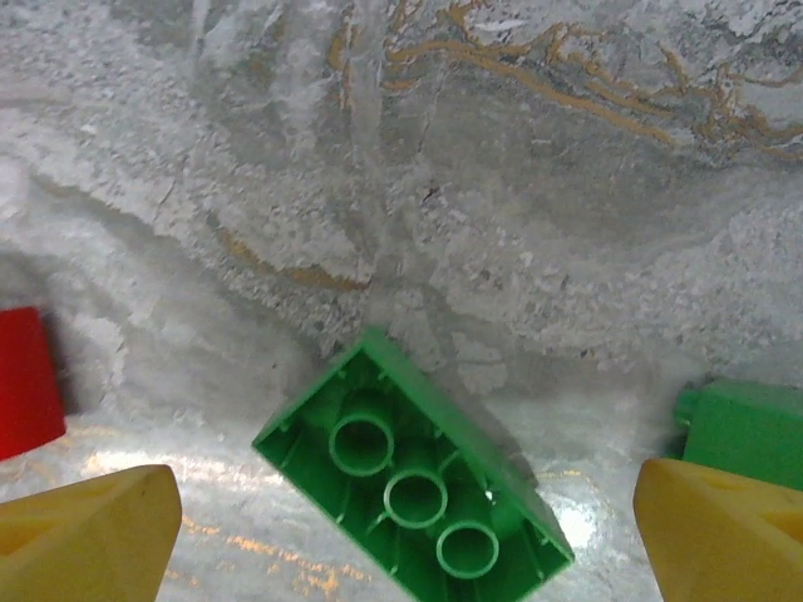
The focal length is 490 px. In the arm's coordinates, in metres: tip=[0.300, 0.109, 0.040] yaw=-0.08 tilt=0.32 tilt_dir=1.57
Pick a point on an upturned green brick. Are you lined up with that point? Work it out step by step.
Upturned green brick: at (414, 483)
Spot straight below the gripper: (409, 471)
Gap right in the image ≈ 0.001 m
Gap up in the image ≈ -0.006 m
Image right, in the arm's axes = (cos(yaw), sin(yaw)) = (cos(-0.08), sin(-0.08)) = (0.997, -0.080)
Image up, in the arm's axes = (-sin(yaw), cos(yaw)) = (0.080, 0.997)
Move = gap right × image right + gap up × image up = 0.001 × (0.997, -0.080) + (-0.006) × (0.080, 0.997) = (0.001, -0.006) m
Target = tip + move = (0.300, 0.109) + (0.001, -0.006) = (0.301, 0.103) m
Length of the move = √(0.001² + (-0.006)²) = 0.006 m
Lined up (within 0.02 m)? 0.006 < 0.02, so yes
